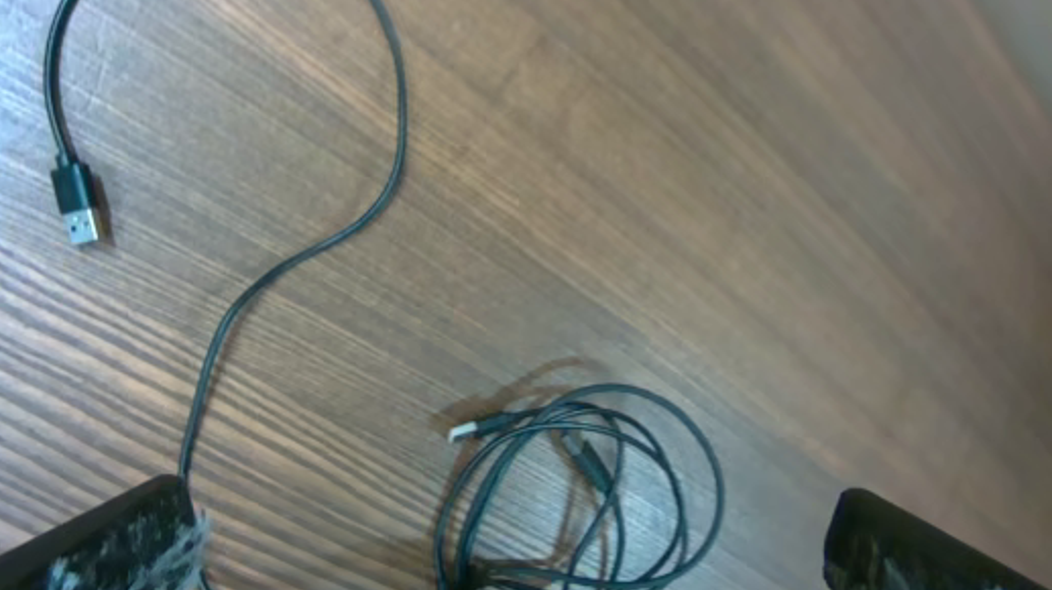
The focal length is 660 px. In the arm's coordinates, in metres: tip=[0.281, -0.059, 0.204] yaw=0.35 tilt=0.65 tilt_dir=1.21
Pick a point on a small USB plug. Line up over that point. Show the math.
Small USB plug: at (74, 180)
Spot straight below the gripper: (295, 367)
Error right in the picture ~ -0.083 m
Error up in the picture ~ 0.074 m
Picture right, in the arm's axes = (cos(yaw), sin(yaw)) = (cos(0.35), sin(0.35)) = (0.939, 0.343)
Picture up, in the arm's axes = (-sin(yaw), cos(yaw)) = (-0.343, 0.939)
Move = error right * picture right + error up * picture up = -0.083 * (0.939, 0.343) + 0.074 * (-0.343, 0.939) = (-0.103, 0.041) m
New position = tip + move = (0.281, -0.059) + (-0.103, 0.041) = (0.178, -0.018) m
Distance to move = sqrt((-0.103)**2 + 0.041**2) = 0.111 m
Already lined up (within 0.02 m)? 0.111 >= 0.02, so no
